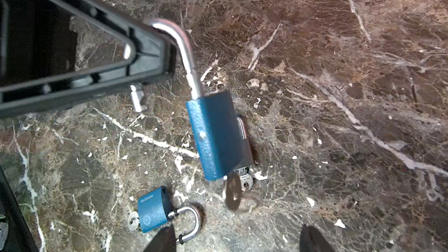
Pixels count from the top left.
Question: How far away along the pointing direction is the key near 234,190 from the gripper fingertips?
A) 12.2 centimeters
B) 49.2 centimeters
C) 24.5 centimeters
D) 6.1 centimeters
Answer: A

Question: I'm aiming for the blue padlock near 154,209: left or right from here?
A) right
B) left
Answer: B

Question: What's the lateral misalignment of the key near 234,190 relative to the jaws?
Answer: right: 0.2 centimeters

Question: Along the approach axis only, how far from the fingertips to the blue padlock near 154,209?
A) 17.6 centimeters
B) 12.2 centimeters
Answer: B

